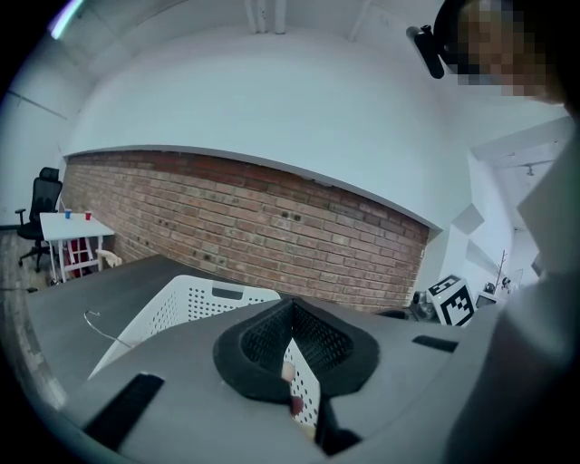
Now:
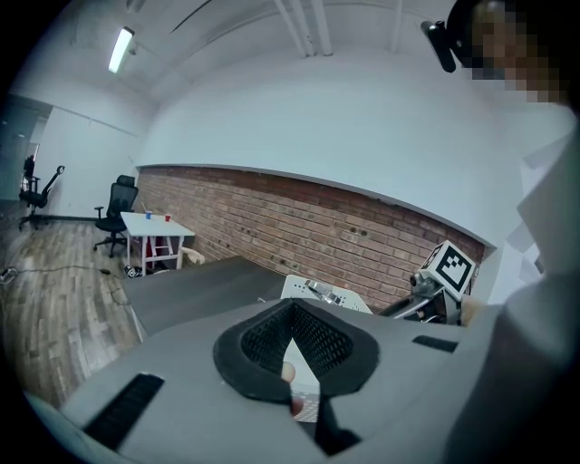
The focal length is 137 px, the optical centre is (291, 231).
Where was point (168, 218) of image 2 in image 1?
[88, 216]
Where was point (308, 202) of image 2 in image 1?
[232, 184]
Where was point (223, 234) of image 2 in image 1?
[141, 229]
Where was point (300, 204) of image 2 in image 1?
[223, 187]
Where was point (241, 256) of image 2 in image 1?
[161, 255]
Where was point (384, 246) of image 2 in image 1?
[321, 232]
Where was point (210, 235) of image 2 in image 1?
[129, 232]
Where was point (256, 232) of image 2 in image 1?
[175, 224]
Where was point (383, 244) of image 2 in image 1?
[320, 229]
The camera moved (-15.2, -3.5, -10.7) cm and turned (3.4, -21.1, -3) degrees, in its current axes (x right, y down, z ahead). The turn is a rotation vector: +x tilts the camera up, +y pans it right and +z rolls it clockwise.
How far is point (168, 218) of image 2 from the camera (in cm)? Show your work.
Match in image 1: (88, 216)
Lens distortion: too large to triangulate
Depth ≈ 126.5 cm
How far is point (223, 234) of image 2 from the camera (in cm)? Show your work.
Match in image 1: (141, 229)
Lens distortion: too large to triangulate
Depth ≈ 113.3 cm
